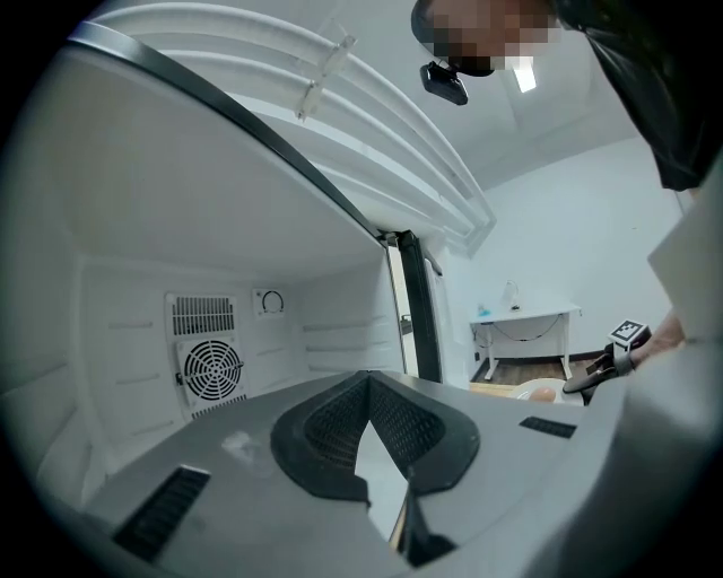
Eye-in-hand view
lens-to-surface at (429, 159) distance (centimeters): 95.7
the surface at (514, 216) camera range (centimeters): 173.9
extra camera distance the surface at (496, 269) compared to the surface at (258, 244) (centimeters): 179.9
depth reading for the surface at (294, 260) (centimeters): 22.4
the surface at (350, 252) depth (centimeters): 23.7
